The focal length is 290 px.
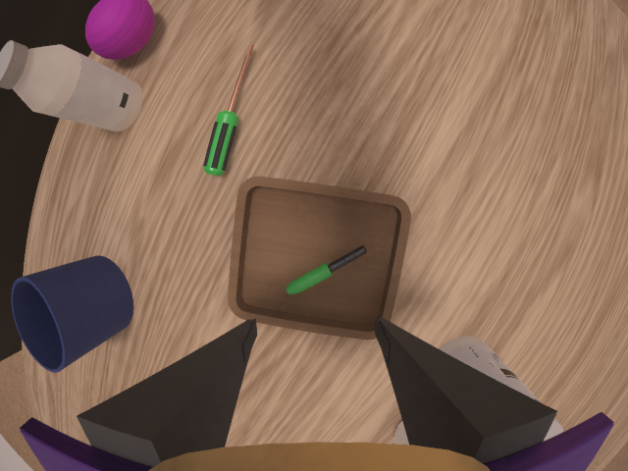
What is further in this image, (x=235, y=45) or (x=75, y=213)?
(x=75, y=213)

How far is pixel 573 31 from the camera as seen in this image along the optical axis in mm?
172

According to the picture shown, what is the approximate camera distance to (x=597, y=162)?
0.624 ft

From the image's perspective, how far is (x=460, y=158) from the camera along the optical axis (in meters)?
0.204

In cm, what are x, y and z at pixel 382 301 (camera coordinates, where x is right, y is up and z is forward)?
(5.2, -5.1, 21.6)

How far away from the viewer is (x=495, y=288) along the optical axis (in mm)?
214

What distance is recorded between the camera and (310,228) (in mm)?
216

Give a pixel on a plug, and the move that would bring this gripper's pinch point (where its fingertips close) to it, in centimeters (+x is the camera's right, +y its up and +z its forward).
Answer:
(323, 272), offset (0.6, 1.5, 8.0)

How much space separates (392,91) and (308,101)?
0.215 feet

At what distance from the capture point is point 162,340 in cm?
24.2

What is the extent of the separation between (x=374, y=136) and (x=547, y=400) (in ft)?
1.139

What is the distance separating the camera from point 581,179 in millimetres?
195

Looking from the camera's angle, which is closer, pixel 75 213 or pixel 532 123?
pixel 532 123

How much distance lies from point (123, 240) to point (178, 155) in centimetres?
9.7

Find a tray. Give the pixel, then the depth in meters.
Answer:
(308, 241), 0.217 meters

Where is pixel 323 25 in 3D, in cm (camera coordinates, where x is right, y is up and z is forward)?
(0.8, 17.2, 19.8)

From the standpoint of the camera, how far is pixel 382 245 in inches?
8.42

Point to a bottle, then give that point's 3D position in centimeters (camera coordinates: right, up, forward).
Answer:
(70,85), at (-16.4, 10.1, 13.0)

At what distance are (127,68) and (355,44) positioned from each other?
0.707 feet

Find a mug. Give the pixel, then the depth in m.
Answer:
[76, 308], 0.166 m

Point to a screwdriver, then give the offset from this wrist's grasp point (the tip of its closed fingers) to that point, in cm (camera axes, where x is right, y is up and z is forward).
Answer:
[224, 130], offset (-6.6, 11.8, 6.8)

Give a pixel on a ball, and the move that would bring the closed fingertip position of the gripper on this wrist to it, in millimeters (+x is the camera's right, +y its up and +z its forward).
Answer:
[119,27], offset (-157, 209, 28)
